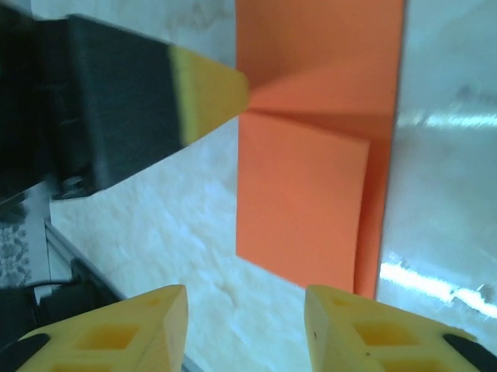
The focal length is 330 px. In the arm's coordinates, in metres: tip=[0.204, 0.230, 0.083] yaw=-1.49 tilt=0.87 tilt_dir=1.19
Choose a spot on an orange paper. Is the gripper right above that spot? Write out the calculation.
Orange paper: pixel (319, 36)
Where the gripper would land: (372, 242)
Offset right in the image ≈ -0.028 m
Offset up in the image ≈ 0.096 m
Image right, in the arm's axes = (cos(yaw), sin(yaw)) = (cos(-1.49), sin(-1.49)) = (0.081, -0.997)
Image up, in the arm's axes = (-sin(yaw), cos(yaw)) = (0.997, 0.081)
Move = offset right × image right + offset up × image up = -0.028 × (0.081, -0.997) + 0.096 × (0.997, 0.081) = (0.093, 0.036) m
Target = tip + move = (0.204, 0.230) + (0.093, 0.036) = (0.297, 0.266) m
Distance to move = √(0.093² + 0.036²) = 0.100 m
Lined up (within 0.02 m)? 0.100 ≥ 0.02, so no
